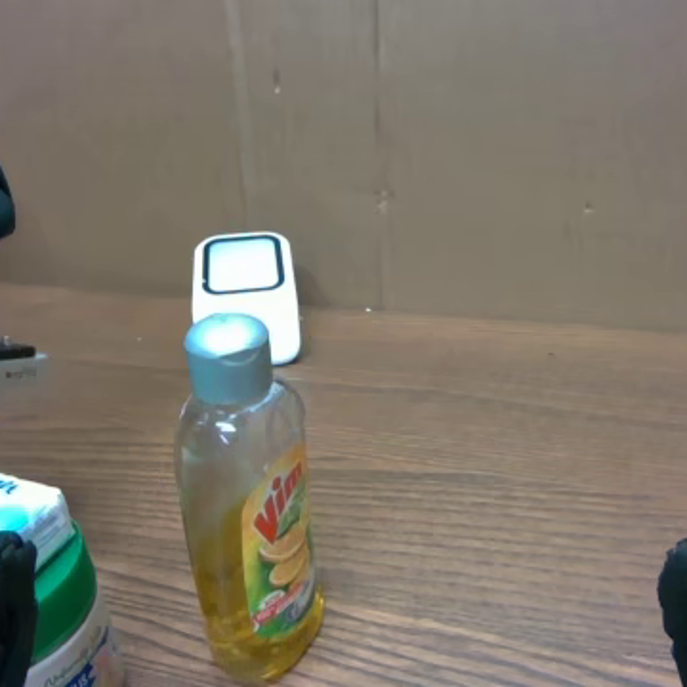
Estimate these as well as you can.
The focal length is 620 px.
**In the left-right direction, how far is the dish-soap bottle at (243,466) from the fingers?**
1.9 inches to the left

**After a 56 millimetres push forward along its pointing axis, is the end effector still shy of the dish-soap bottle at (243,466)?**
Yes

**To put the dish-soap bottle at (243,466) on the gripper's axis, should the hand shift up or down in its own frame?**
Down

